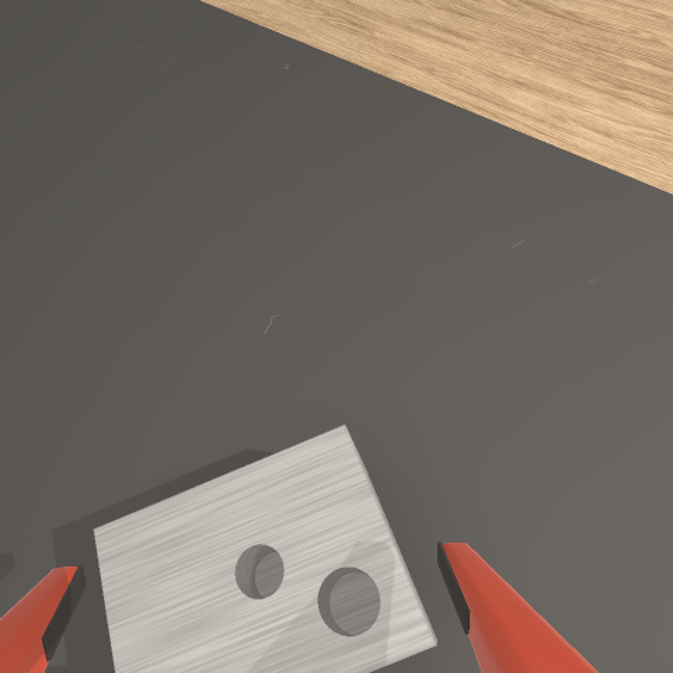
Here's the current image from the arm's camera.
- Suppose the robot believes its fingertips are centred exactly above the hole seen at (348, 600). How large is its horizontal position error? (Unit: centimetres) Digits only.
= 1.7
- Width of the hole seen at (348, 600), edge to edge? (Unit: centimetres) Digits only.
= 1.6
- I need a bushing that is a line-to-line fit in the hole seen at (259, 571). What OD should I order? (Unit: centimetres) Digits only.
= 1.4
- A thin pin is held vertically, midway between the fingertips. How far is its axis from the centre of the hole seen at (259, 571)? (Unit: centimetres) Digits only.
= 0.9
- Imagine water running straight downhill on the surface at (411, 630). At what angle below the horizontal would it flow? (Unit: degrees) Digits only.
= 0
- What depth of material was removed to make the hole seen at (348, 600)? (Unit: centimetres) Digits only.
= 1.9
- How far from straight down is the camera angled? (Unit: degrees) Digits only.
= 28
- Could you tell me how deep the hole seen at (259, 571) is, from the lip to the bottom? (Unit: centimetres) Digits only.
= 1.9
